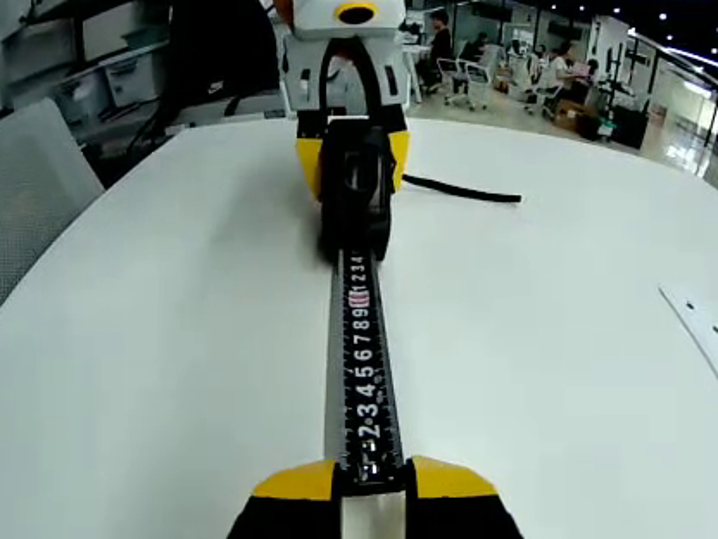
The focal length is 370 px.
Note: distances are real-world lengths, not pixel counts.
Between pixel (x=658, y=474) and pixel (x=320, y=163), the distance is 29.1 centimeters.
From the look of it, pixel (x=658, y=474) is 11.7 centimeters from the camera.
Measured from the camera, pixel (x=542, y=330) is 20.2 centimeters away.
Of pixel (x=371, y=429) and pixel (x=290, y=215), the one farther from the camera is pixel (x=290, y=215).
